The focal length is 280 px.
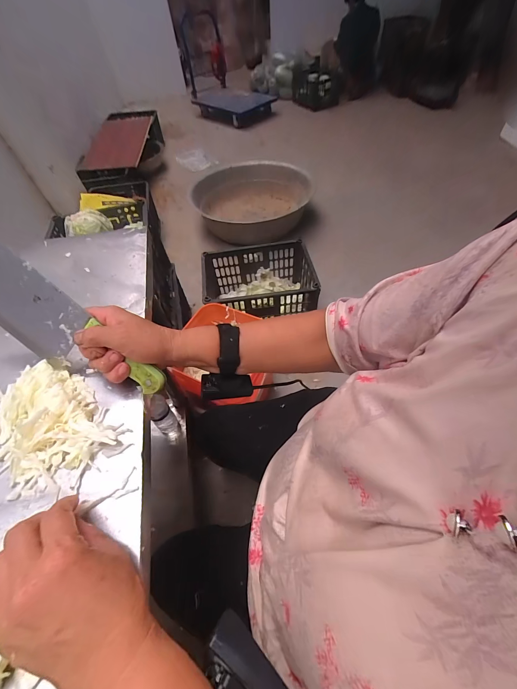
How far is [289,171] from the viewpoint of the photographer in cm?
215.2

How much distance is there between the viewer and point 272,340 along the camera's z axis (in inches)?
14.24

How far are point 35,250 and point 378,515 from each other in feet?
2.120

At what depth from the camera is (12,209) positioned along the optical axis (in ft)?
4.745

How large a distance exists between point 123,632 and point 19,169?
6.471ft

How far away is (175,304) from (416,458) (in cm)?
105.6

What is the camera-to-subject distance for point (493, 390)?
6.93 inches

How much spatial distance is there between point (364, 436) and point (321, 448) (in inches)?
2.92

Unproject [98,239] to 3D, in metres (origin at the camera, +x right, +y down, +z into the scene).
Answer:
(-0.296, -0.194, 0.523)

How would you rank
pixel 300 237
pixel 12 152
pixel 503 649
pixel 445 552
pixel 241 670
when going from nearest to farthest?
pixel 503 649
pixel 445 552
pixel 241 670
pixel 12 152
pixel 300 237

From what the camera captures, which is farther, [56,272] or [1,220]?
[1,220]

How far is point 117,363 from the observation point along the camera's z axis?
31.9 cm

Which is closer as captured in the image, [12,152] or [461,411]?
[461,411]

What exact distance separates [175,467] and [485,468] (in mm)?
879

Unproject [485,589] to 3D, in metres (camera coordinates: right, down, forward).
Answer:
(0.113, 0.122, 0.142)

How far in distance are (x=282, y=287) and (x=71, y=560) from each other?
4.466 feet

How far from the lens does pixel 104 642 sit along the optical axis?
183 mm

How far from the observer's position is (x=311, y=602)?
0.238m

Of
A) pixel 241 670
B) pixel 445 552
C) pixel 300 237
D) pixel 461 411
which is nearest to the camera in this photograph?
pixel 445 552

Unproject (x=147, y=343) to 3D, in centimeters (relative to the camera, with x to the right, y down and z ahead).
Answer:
(-12.4, -0.1, 31.6)

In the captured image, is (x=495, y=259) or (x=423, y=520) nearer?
(x=423, y=520)

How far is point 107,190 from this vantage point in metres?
1.825

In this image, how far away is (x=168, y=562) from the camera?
530 mm
